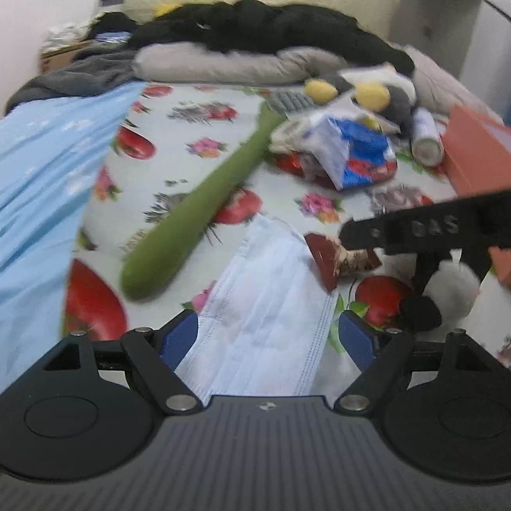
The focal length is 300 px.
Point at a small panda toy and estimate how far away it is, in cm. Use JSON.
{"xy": [451, 287], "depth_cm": 20.3}
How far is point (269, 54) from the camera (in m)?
0.645
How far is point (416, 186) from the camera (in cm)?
39.5
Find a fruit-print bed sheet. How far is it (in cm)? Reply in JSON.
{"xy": [199, 130], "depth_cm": 42.1}
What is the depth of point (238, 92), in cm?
54.8
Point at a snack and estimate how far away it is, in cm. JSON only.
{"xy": [329, 260], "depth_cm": 23.7}
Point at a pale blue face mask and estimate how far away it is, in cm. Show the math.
Position in the image: (270, 299)
Edge pixels: (208, 298), (324, 346)
Size in pixels = √((324 − 208)² + (346 − 298)²) = 126 px
Real size ≈ 9.6 cm
Depth = focal length × real size / size in pixels = 300 × 9.6 / 126 = 22.9 cm
